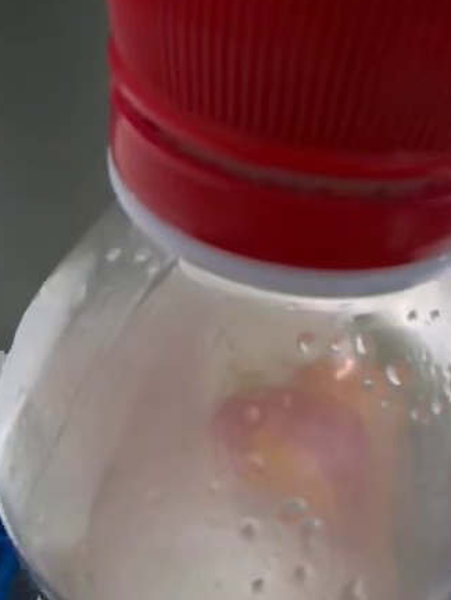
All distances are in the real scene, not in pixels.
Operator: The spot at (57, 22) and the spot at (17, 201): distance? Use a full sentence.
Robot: The real-world distance between the spot at (57, 22) and the spot at (17, 201) is approximately 6.4 centimetres.
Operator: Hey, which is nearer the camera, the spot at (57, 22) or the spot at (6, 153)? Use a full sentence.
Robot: The nearer to the camera, of the spot at (57, 22) and the spot at (6, 153), is the spot at (57, 22).
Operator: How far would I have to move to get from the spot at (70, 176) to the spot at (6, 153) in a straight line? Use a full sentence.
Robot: In the real scene, the spot at (70, 176) and the spot at (6, 153) are separated by 2.1 centimetres, point to point.
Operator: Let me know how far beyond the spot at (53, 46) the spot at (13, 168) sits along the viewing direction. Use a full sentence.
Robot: From the viewpoint, the spot at (13, 168) is farther than the spot at (53, 46) by approximately 2.8 centimetres.
